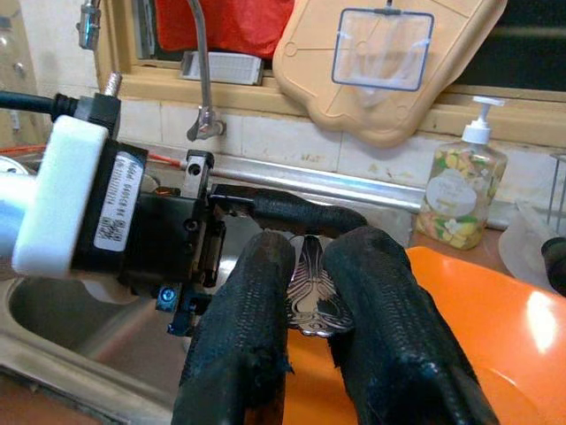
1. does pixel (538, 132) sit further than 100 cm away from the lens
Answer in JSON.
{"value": false}
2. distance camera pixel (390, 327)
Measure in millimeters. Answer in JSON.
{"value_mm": 60}
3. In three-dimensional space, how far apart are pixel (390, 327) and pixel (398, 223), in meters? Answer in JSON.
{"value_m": 0.461}
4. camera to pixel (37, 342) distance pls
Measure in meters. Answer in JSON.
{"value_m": 0.260}
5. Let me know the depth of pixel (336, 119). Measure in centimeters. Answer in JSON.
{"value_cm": 57.9}
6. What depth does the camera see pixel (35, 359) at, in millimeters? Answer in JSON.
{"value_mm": 241}
